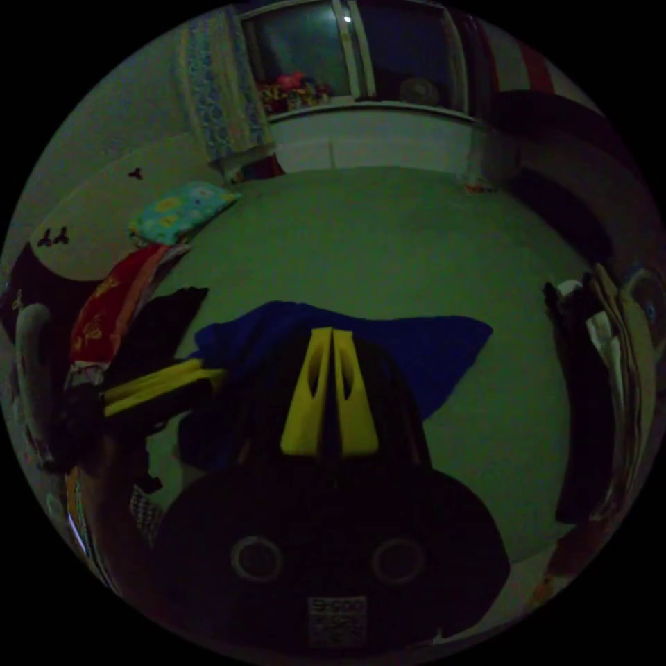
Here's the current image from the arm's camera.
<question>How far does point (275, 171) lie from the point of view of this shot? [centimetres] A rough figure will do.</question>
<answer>105 cm or so.</answer>
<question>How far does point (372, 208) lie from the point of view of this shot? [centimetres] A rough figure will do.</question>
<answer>52 cm or so.</answer>
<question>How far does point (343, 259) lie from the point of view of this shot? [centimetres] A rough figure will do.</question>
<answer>38 cm or so.</answer>
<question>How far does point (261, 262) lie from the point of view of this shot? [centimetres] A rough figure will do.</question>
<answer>41 cm or so.</answer>
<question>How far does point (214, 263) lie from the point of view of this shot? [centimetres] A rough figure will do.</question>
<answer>46 cm or so.</answer>
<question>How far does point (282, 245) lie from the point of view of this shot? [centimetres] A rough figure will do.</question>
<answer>44 cm or so.</answer>
